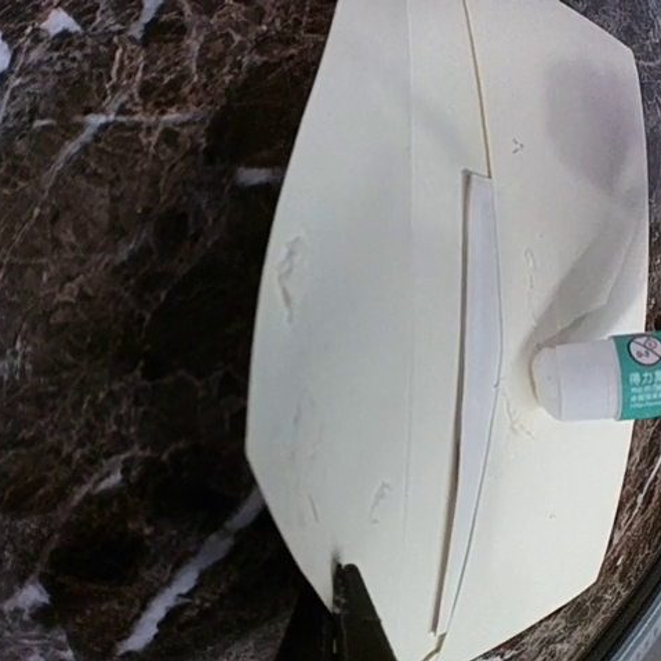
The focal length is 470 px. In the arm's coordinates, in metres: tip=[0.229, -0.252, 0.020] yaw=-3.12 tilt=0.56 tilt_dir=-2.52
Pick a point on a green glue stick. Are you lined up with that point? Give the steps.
Green glue stick: pixel (636, 376)
Going straight down, the gripper lands at: (324, 573)
Gap right in the picture ≈ 0.074 m
Gap up in the picture ≈ 0.040 m
Picture right, in the arm's axes = (cos(yaw), sin(yaw)) = (cos(-3.12), sin(-3.12)) = (-1.000, -0.022)
Picture up, in the arm's axes = (-sin(yaw), cos(yaw)) = (0.022, -1.000)
Move = gap right × picture right + gap up × picture up = 0.074 × (-1.000, -0.022) + 0.040 × (0.022, -1.000) = (-0.073, -0.042) m
Goal = tip + move = (0.229, -0.252) + (-0.073, -0.042) = (0.156, -0.294) m
Length of the move = √((-0.073)² + (-0.042)²) = 0.084 m
Lined up (within 0.02 m)? 0.084 ≥ 0.02, so no
